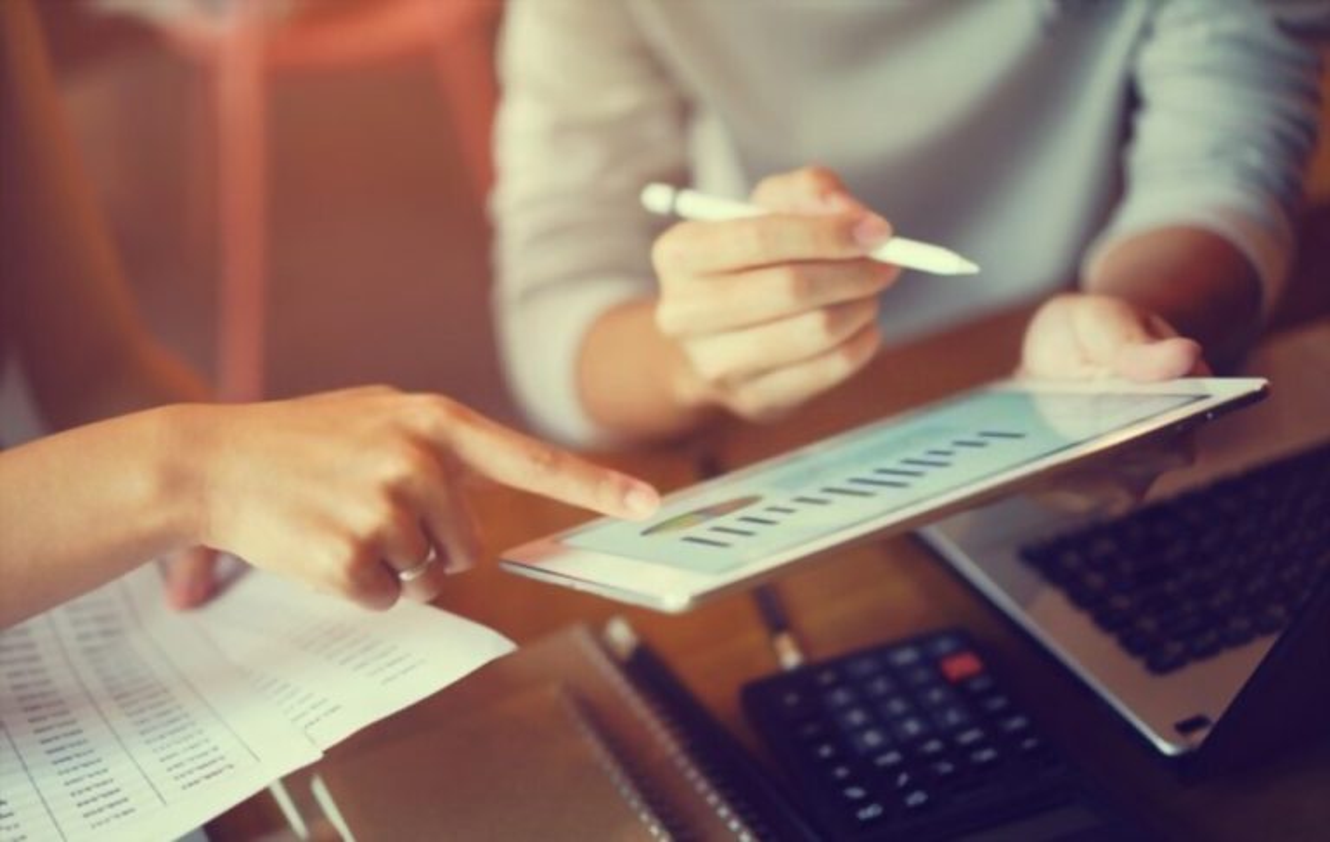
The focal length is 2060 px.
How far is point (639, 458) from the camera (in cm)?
103.5
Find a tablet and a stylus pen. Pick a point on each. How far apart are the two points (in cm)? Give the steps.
Tablet: pixel (866, 487), depth ≈ 75.7 cm
Stylus pen: pixel (740, 210), depth ≈ 88.5 cm
Offset in the image plane ≈ 12.2 cm
Depth offset = 88.5 − 75.7 = 12.8 cm
Straight-line distance = √(offset in the image plane² + depth offset²) = √(12.2² + 12.8²) = 17.7 cm
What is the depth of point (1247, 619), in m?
0.80
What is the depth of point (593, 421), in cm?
107.1
